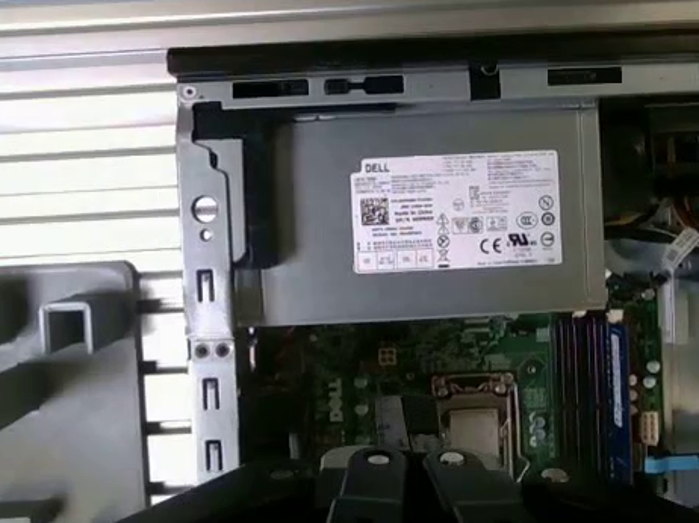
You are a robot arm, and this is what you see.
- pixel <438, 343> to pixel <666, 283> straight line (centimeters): 15
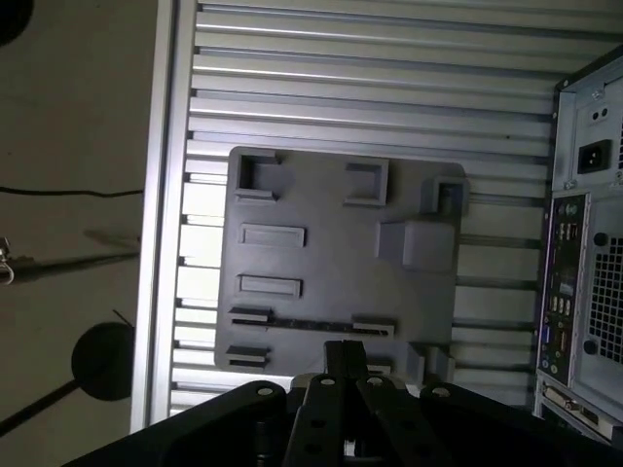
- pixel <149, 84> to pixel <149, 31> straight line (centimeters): 16
